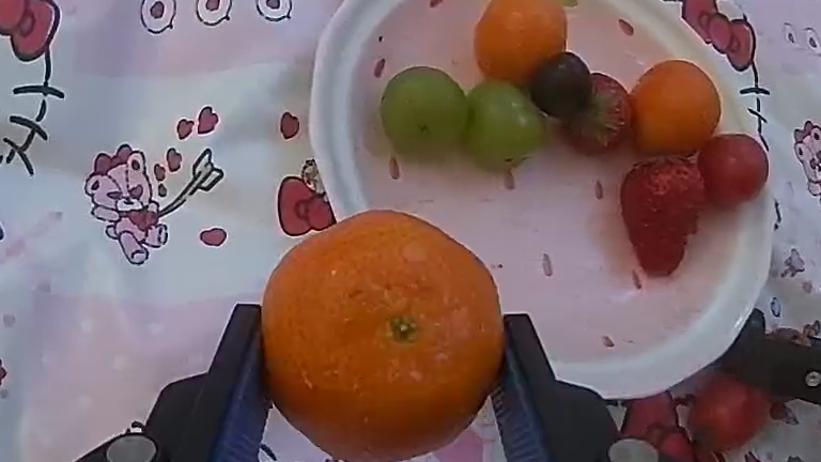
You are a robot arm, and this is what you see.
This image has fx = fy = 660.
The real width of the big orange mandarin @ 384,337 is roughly 40mm.
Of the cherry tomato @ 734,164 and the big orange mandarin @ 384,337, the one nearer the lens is the big orange mandarin.
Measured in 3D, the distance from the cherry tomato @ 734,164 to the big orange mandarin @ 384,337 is 201mm.
